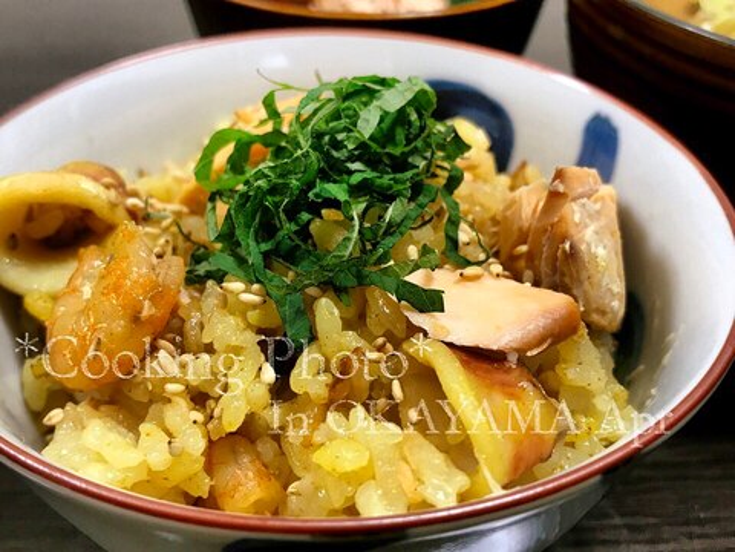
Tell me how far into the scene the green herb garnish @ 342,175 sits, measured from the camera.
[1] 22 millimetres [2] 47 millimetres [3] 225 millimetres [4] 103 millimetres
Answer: [3]
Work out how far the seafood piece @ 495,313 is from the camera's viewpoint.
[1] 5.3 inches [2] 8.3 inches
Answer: [2]
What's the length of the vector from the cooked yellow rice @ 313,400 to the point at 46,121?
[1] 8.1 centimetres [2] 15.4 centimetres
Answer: [1]
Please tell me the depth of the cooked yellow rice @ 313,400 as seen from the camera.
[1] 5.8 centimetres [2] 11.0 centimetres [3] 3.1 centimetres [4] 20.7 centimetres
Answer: [4]
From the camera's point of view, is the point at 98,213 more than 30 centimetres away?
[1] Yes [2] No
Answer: [2]
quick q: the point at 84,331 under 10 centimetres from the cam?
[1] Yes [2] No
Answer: [2]
